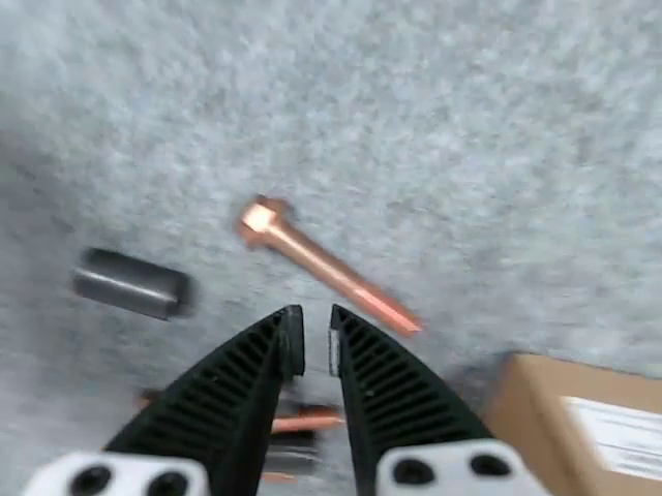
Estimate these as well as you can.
Range to the single bolt in inches? No need to be exact. Write numbers in words. Six inches
